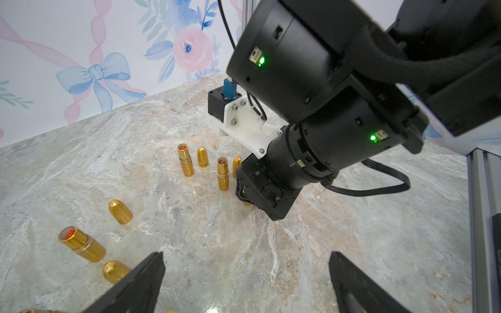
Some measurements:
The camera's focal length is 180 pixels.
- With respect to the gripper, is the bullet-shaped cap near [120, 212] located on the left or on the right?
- Left, judging by the image.
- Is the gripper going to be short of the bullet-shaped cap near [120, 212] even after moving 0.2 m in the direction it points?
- no
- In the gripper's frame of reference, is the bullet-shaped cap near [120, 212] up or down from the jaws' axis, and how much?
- The gripper should go 0.084 m down.
